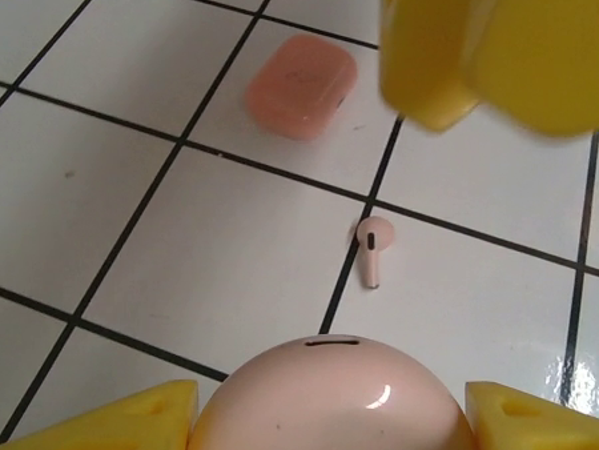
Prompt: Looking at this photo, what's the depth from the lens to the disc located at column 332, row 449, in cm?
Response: 7.7 cm

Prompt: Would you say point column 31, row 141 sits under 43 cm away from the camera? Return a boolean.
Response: True

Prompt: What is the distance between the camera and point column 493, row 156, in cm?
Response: 26.4 cm

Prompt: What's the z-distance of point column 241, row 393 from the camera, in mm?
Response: 80 mm

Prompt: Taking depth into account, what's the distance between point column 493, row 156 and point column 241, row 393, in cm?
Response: 22.1 cm

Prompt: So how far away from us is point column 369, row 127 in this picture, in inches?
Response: 10.7 in

